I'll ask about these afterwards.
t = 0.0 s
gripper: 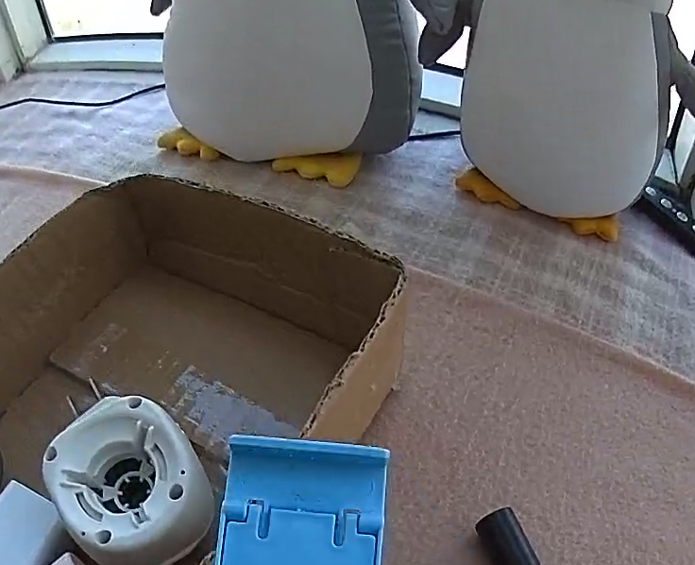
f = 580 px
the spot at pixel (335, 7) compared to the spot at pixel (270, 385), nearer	spot at pixel (270, 385)
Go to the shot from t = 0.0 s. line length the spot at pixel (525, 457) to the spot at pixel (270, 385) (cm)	12
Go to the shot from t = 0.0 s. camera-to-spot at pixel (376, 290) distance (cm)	23
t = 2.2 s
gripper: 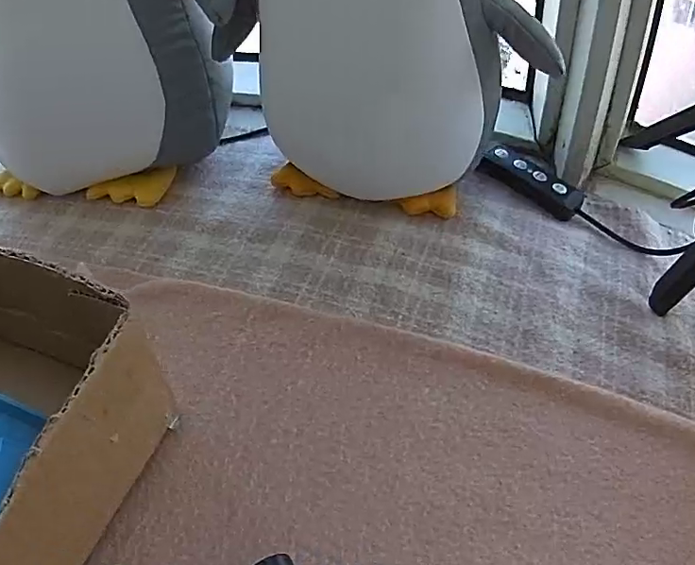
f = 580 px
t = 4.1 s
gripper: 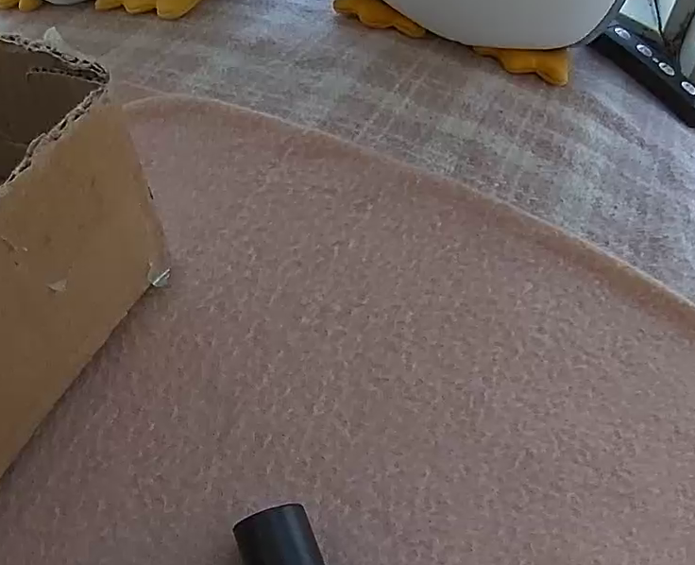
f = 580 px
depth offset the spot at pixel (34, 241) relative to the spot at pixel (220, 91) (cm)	-11
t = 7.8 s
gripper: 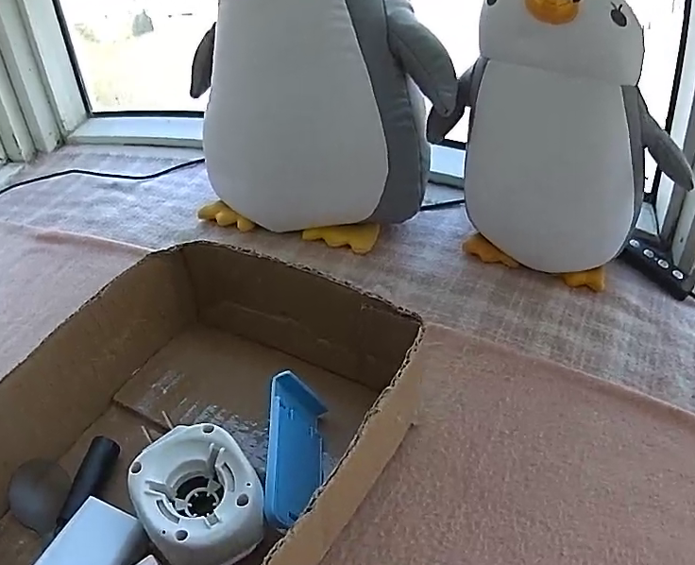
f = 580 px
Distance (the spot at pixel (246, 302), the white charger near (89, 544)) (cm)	17
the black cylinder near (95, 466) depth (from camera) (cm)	26
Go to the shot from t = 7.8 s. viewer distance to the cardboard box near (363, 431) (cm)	22
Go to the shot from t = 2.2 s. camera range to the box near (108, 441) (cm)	18
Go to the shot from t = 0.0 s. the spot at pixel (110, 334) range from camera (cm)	27
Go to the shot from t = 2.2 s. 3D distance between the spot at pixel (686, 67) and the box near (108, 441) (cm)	38
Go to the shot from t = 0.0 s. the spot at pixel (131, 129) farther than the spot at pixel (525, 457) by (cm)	22
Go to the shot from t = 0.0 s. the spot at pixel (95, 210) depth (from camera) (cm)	28
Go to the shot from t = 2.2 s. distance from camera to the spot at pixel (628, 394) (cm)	24
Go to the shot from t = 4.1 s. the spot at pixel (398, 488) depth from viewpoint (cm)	13
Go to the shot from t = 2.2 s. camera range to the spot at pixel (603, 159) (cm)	34
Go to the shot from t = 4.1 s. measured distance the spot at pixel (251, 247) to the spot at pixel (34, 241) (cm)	7
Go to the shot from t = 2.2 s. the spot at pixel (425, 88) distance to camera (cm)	27
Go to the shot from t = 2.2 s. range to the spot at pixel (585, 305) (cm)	28
